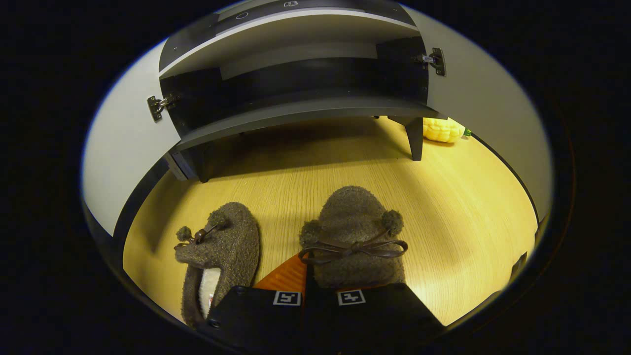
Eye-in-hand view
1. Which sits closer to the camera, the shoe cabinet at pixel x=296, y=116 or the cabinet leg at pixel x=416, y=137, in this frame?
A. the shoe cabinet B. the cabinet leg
A.
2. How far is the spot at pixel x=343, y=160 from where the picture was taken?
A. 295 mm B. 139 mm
A.
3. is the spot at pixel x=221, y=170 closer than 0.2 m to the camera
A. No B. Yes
A.
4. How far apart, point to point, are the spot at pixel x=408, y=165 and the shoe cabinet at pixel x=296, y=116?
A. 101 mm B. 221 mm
B.
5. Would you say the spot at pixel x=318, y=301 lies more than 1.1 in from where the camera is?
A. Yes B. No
A.
